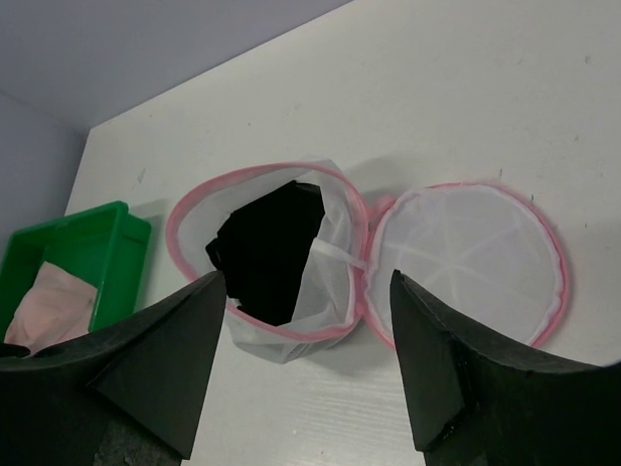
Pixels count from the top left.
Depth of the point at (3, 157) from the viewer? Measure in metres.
The camera is 0.776 m from the point at (3, 157).
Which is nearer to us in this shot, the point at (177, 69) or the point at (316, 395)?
I'd say the point at (316, 395).
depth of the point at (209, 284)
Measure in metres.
Roughly 0.129 m from the viewpoint.
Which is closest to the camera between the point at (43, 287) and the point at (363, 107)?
I'd say the point at (363, 107).
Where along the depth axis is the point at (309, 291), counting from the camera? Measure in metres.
The point at (309, 291) sits about 0.334 m away.
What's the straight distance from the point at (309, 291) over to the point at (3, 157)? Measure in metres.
roughly 0.767 m
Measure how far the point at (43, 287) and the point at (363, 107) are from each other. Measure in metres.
That's roughly 0.634 m.
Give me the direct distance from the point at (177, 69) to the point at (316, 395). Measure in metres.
It comes to 0.577 m.
